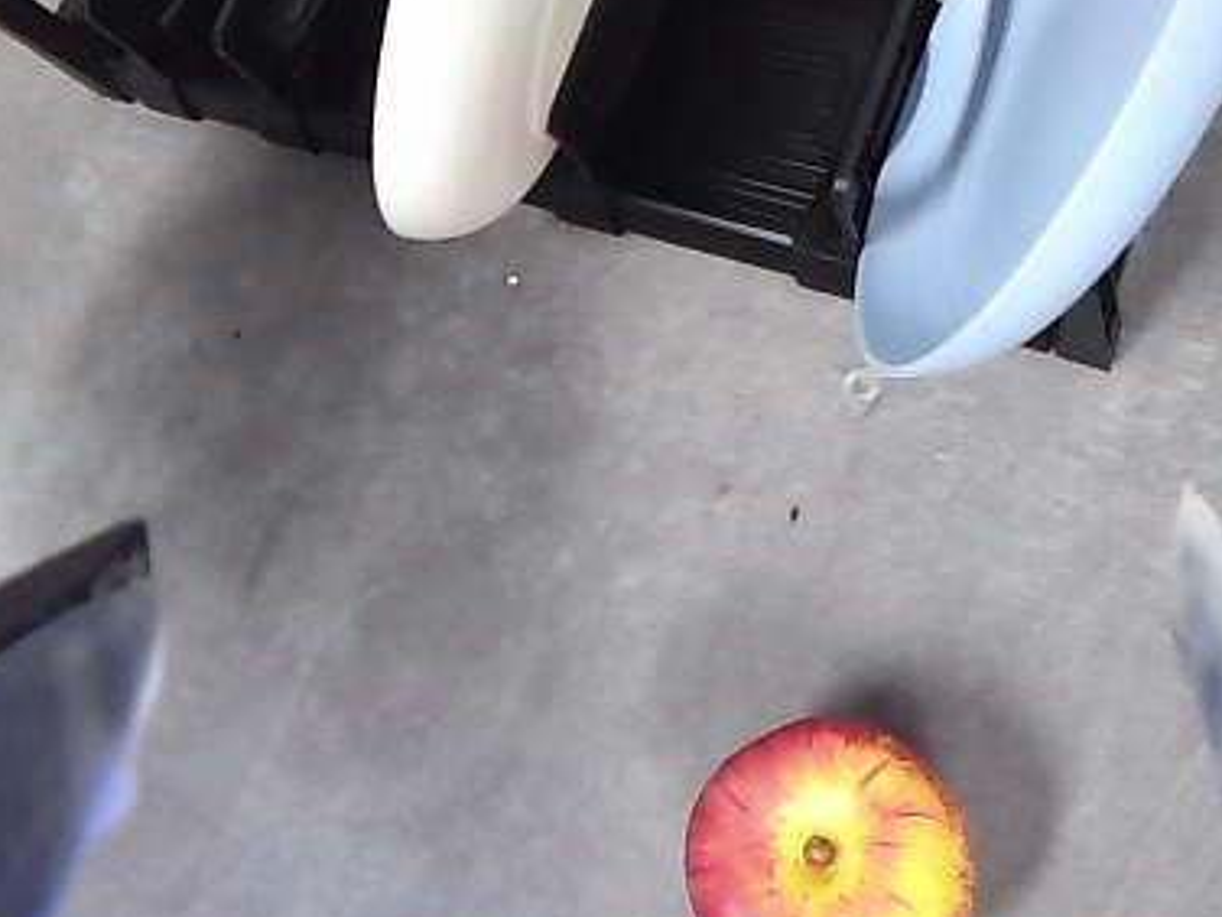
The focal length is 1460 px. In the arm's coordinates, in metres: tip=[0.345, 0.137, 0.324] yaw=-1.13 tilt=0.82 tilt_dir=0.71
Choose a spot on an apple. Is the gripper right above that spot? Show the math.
Apple: pixel (830, 863)
Spot straight below the gripper: (958, 794)
Gap right in the picture: about -0.030 m
Gap up in the picture: about -0.016 m
Picture right, in the arm's axes = (cos(yaw), sin(yaw)) = (cos(-1.13), sin(-1.13)) = (0.427, -0.904)
Picture up, in the arm's axes = (-sin(yaw), cos(yaw)) = (0.904, 0.427)
Move = gap right * picture right + gap up * picture up = -0.030 * (0.427, -0.904) + (-0.016) * (0.904, 0.427) = (-0.027, 0.020) m
Target = tip + move = (0.345, 0.137) + (-0.027, 0.020) = (0.318, 0.157) m
Distance to move = sqrt((-0.027)^2 + 0.020^2) = 0.034 m
Lined up (within 0.02 m)? 0.034 >= 0.02, so no
